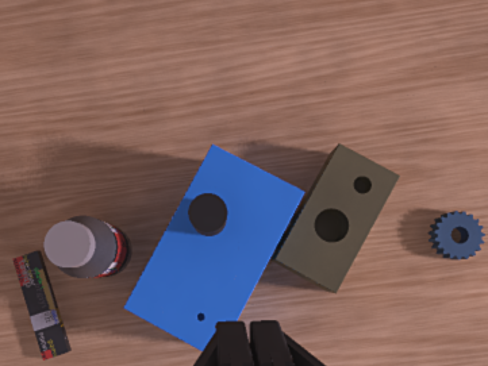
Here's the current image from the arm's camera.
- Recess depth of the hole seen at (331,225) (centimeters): 2.8 cm
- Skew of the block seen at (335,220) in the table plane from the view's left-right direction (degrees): 61 deg
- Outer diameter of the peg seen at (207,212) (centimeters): 2.6 cm
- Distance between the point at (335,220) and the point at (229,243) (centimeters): 10.9 cm
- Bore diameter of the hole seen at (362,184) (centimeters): 1.4 cm
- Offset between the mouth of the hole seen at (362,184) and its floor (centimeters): 1.6 cm
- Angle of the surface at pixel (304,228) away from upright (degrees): 90 deg
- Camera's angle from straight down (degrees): 10 deg
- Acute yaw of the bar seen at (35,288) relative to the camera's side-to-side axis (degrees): 71 deg
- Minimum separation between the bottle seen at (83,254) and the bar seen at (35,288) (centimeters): 3.2 cm
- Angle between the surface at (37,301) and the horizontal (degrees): 0 deg
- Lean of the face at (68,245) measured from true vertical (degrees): 90 deg
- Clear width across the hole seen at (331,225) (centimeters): 2.7 cm
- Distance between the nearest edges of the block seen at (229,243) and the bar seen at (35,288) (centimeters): 6.6 cm
